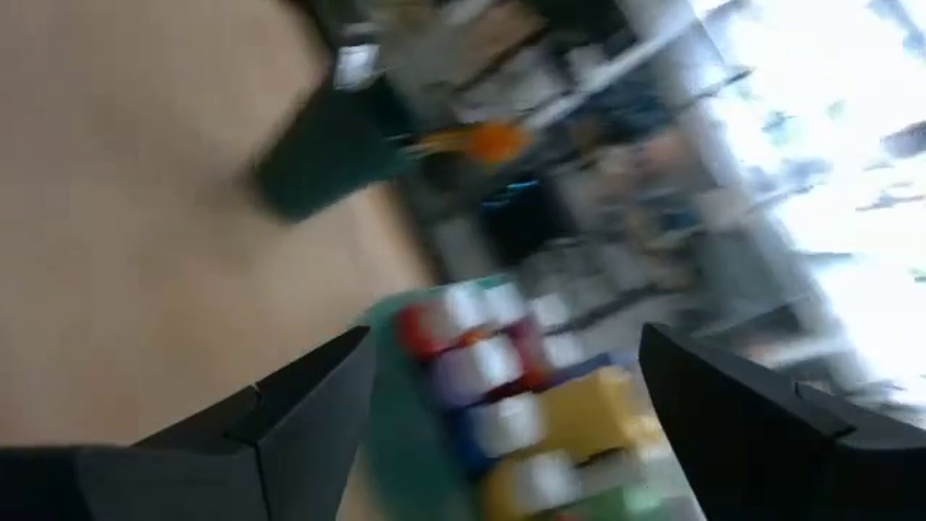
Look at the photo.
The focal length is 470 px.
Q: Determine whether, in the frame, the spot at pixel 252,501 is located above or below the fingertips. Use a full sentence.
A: The spot at pixel 252,501 appears below the fingertips in the frame.
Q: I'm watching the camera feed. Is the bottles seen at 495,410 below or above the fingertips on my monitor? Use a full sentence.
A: In the frame, the bottles seen at 495,410 is below the fingertips.
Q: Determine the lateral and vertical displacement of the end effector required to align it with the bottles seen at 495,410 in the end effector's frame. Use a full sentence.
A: The in-plane displacement from the gripper axis to the bottles seen at 495,410 amounts to 2mm right and 108mm down.
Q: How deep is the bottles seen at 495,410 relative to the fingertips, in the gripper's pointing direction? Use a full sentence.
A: Along where the gripper points, the separation between its tips and the bottles seen at 495,410 is 111mm.
